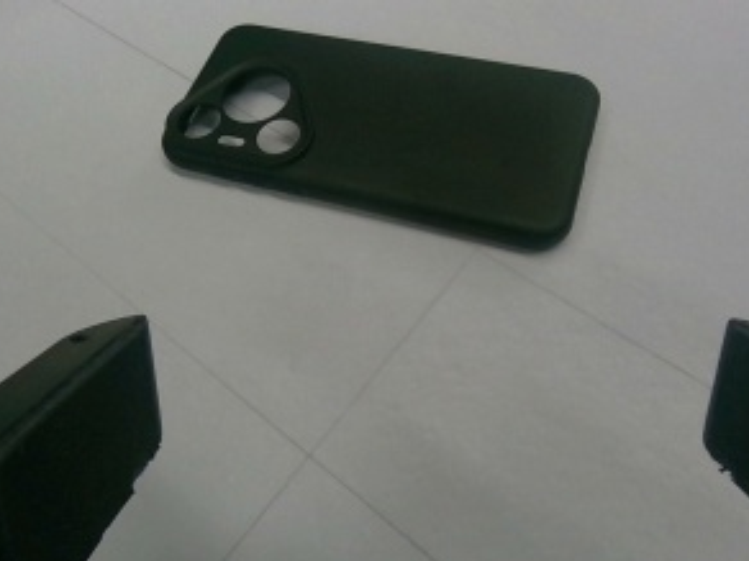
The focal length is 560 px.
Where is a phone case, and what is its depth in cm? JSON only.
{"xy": [445, 139], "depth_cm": 21.2}
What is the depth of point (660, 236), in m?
0.197
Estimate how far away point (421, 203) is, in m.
0.202
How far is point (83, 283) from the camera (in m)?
0.216
